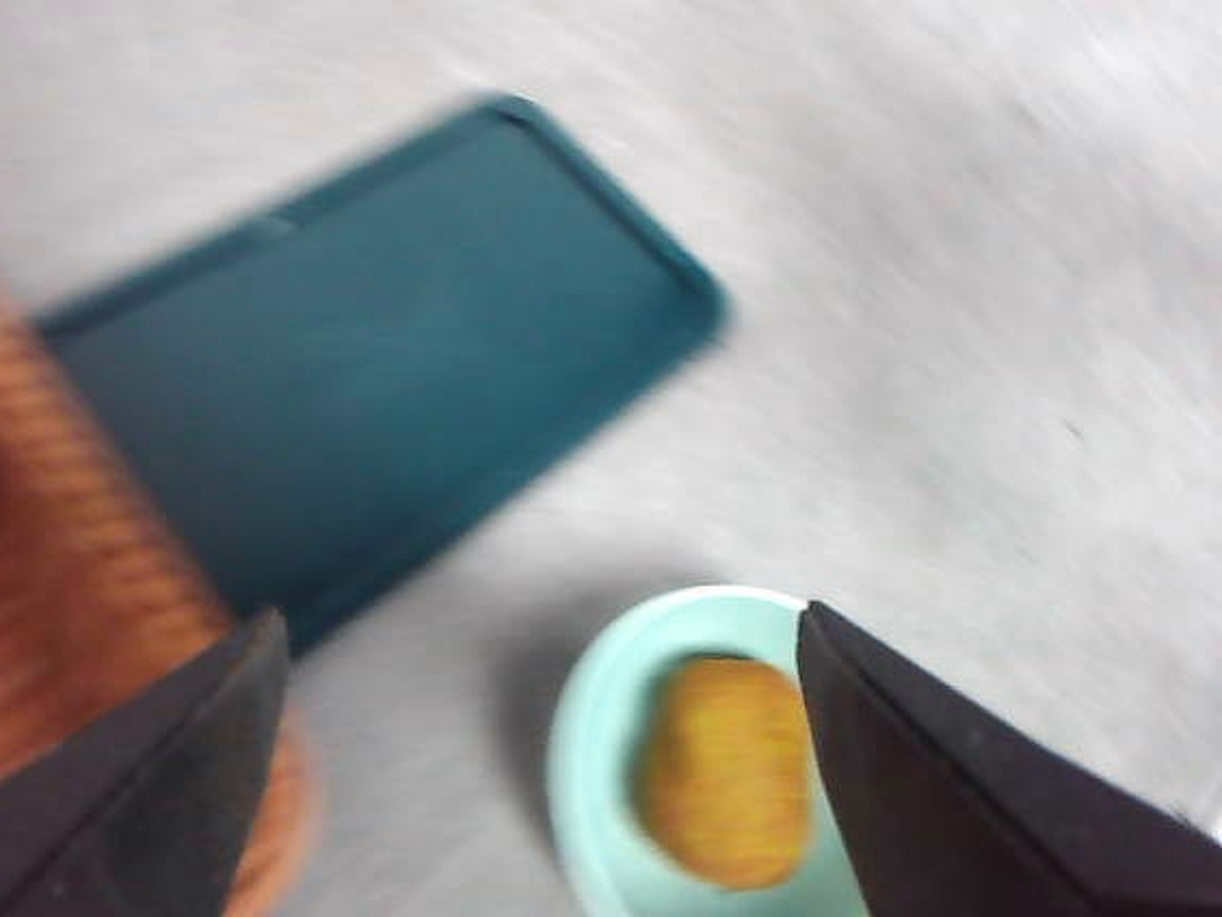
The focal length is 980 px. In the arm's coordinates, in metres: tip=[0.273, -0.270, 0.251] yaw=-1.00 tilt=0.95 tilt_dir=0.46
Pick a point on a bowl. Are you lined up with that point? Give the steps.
Bowl: pixel (619, 872)
Where the gripper would land if it went straight down: (441, 888)
Offset right in the image: about 0.057 m
Offset up in the image: about 0.006 m
Image right, in the arm's axes = (cos(yaw), sin(yaw)) = (cos(-1.00), sin(-1.00)) = (0.540, -0.841)
Image up, in the arm's axes = (-sin(yaw), cos(yaw)) = (0.841, 0.540)
Move = offset right * image right + offset up * image up = 0.057 * (0.540, -0.841) + 0.006 * (0.841, 0.540) = (0.036, -0.045) m
Goal = tip + move = (0.273, -0.270) + (0.036, -0.045) = (0.309, -0.315) m
Distance to move = sqrt(0.036^2 + (-0.045)^2) = 0.058 m
Lined up (within 0.02 m)? 0.058 >= 0.02, so no
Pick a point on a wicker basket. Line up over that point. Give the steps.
Wicker basket: pixel (50, 602)
Where the gripper would land if it went straight down: (441, 888)
Offset right in the image: about -0.130 m
Offset up in the image: about 0.077 m
Image right, in the arm's axes = (cos(yaw), sin(yaw)) = (cos(-1.00), sin(-1.00)) = (0.540, -0.841)
Image up, in the arm's axes = (-sin(yaw), cos(yaw)) = (0.841, 0.540)
Move = offset right * image right + offset up * image up = -0.130 * (0.540, -0.841) + 0.077 * (0.841, 0.540) = (-0.005, 0.151) m
Goal = tip + move = (0.273, -0.270) + (-0.005, 0.151) = (0.268, -0.119) m
Distance to move = sqrt((-0.005)^2 + 0.151^2) = 0.151 m
Already lined up (within 0.02 m)? 0.151 >= 0.02, so no
